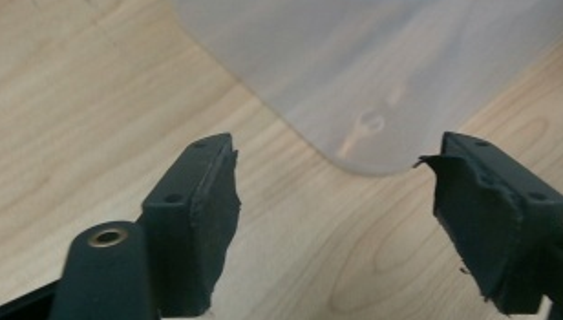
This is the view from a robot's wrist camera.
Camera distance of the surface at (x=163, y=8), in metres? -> The depth is 0.248 metres.
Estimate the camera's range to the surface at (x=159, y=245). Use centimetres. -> Close to 8.0 centimetres.
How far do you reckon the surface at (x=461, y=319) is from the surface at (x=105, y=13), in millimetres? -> Straight line: 254 millimetres.
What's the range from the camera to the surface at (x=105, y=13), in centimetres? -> That's 25.2 centimetres.
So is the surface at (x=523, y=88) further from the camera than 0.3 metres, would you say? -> no
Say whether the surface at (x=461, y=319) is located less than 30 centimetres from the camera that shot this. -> yes
